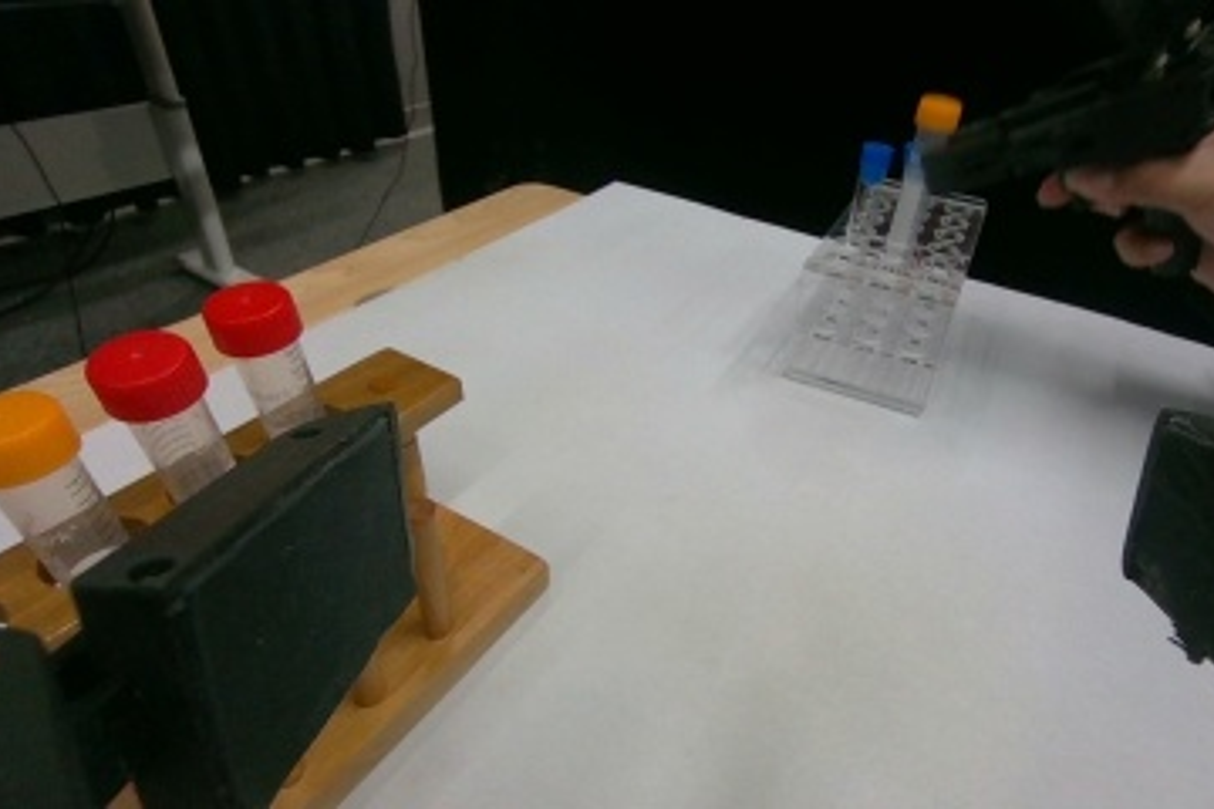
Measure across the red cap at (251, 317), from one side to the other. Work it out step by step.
True size ~ 1.9 cm
Edge pixels: (239, 285), (265, 351)
Size in pixels = sqrt((265 - 239)**2 + (351 - 285)**2) = 71 px
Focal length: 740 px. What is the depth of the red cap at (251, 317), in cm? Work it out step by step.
Depth = focal length * true size / size in pixels = 740 * 1.9 / 71 = 19.8 cm
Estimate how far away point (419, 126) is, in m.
2.64
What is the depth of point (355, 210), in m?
2.06
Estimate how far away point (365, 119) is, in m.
2.34
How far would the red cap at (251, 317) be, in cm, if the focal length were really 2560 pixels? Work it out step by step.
Depth = focal length * true size / size in pixels = 2560 * 1.9 / 71 = 68.5 cm
